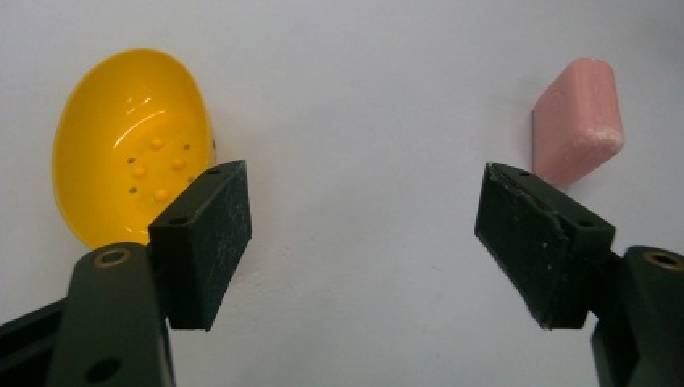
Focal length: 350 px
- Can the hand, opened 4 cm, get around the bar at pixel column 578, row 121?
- no
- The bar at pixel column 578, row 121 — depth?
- approximately 21.3 cm
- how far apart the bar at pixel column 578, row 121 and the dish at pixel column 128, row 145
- approximately 27.0 cm
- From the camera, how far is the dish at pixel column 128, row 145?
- approximately 20.3 cm
